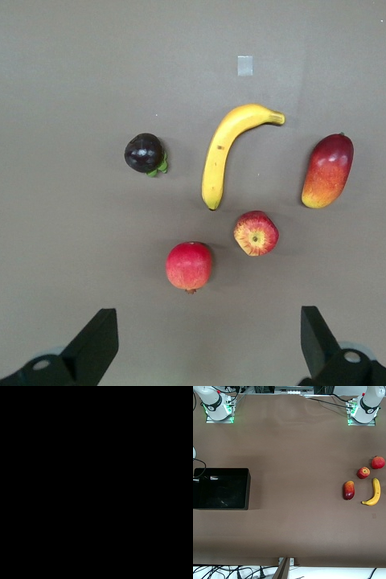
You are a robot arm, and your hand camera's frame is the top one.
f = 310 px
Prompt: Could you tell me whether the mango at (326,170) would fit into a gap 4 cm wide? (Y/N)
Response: N

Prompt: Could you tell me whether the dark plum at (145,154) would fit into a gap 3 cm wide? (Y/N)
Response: N

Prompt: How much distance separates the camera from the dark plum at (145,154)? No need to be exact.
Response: 0.47 m

